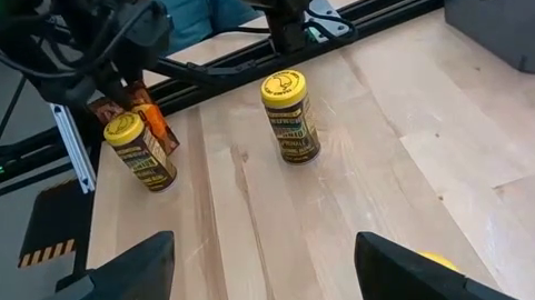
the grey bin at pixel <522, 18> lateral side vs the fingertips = Right
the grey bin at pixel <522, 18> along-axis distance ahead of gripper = 0.321 m
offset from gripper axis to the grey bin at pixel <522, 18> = Right 0.299 m; up 0.086 m
